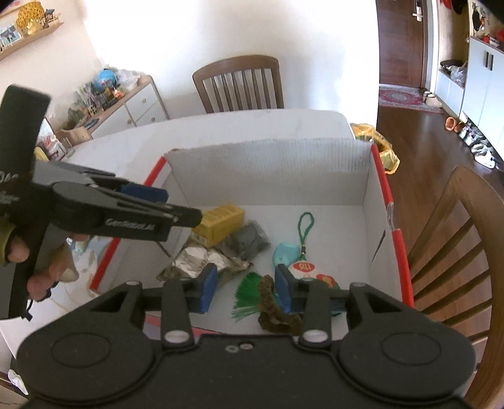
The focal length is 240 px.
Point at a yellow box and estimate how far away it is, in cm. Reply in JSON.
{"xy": [221, 220], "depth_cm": 28.6}
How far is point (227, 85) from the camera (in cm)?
111.6
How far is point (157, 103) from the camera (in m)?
1.264
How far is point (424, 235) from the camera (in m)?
0.445
